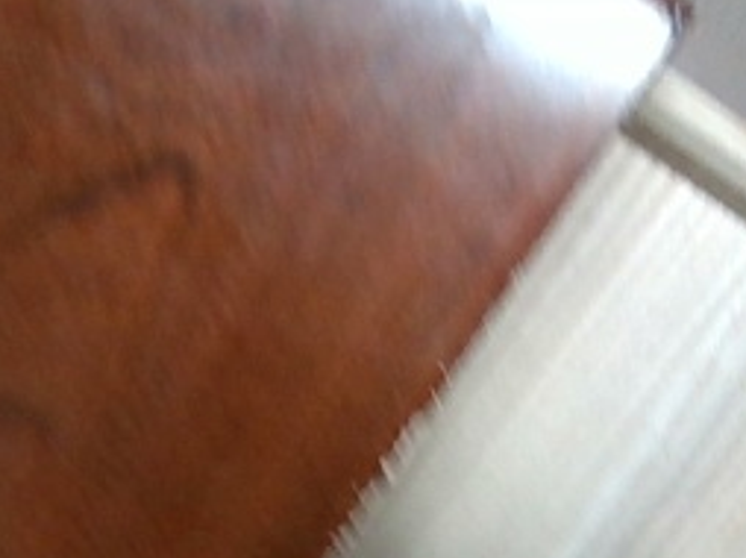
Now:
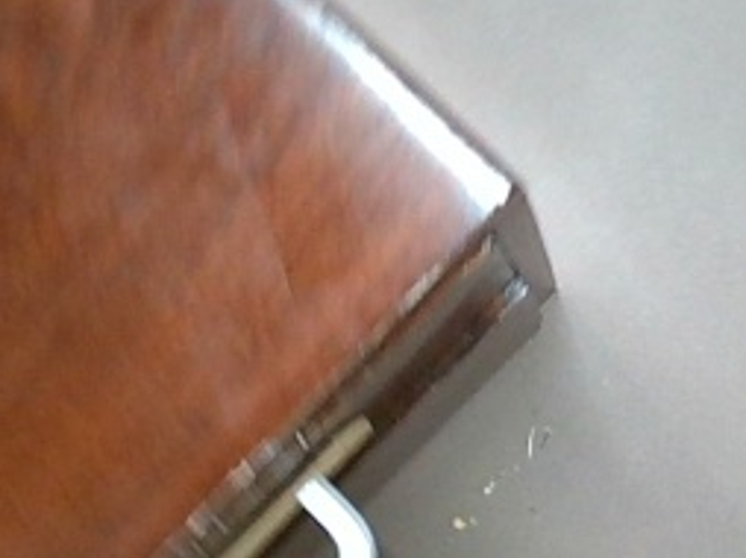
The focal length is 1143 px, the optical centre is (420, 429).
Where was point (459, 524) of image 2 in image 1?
hidden
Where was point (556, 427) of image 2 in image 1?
hidden
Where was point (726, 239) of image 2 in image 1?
out of view
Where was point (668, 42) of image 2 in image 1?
out of view
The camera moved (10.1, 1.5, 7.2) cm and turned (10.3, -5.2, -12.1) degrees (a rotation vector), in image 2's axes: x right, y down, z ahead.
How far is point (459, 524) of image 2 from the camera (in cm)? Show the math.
Match in image 1: hidden, so can't triangulate
Depth ≈ 46.2 cm
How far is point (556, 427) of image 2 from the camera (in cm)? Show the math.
Match in image 1: hidden, so can't triangulate
Depth ≈ 45.5 cm
